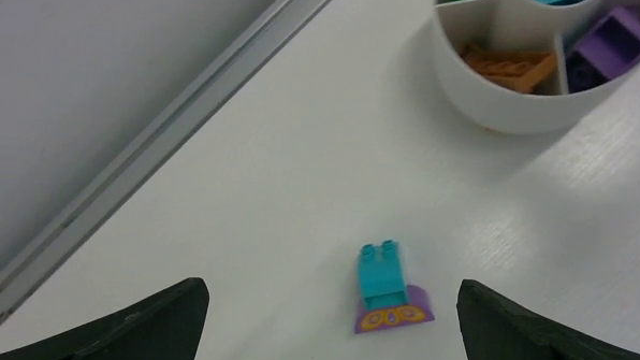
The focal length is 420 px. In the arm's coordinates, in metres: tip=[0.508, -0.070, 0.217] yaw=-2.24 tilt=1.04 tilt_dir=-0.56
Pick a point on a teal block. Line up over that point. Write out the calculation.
Teal block: pixel (380, 274)
Where the gripper would land: (382, 295)
Error right in the image ≈ 0.000 m
Error up in the image ≈ 0.015 m
Image right, in the arm's axes = (cos(yaw), sin(yaw)) = (cos(-2.24), sin(-2.24)) = (-0.620, -0.784)
Image up, in the arm's axes = (-sin(yaw), cos(yaw)) = (0.784, -0.620)
Move = error right × image right + error up × image up = 0.000 × (-0.620, -0.784) + 0.015 × (0.784, -0.620) = (0.012, -0.009) m
Goal = tip + move = (0.508, -0.070) + (0.012, -0.009) = (0.520, -0.079) m
Length of the move = √(0.012² + (-0.009)²) = 0.015 m
Lined up to begin with (within 0.02 m)? 0.015 < 0.02, so yes
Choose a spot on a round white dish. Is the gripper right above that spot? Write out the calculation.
Round white dish: pixel (494, 102)
Where the gripper would land: (382, 295)
Error right in the image ≈ 0.082 m
Error up in the image ≈ 0.127 m
Image right, in the arm's axes = (cos(yaw), sin(yaw)) = (cos(-2.24), sin(-2.24)) = (-0.620, -0.784)
Image up, in the arm's axes = (-sin(yaw), cos(yaw)) = (0.784, -0.620)
Move = error right × image right + error up × image up = 0.082 × (-0.620, -0.784) + 0.127 × (0.784, -0.620) = (0.049, -0.143) m
Goal = tip + move = (0.508, -0.070) + (0.049, -0.143) = (0.557, -0.213) m
Length of the move = √(0.049² + (-0.143)²) = 0.151 m
Lined up (within 0.02 m)? 0.151 ≥ 0.02, so no
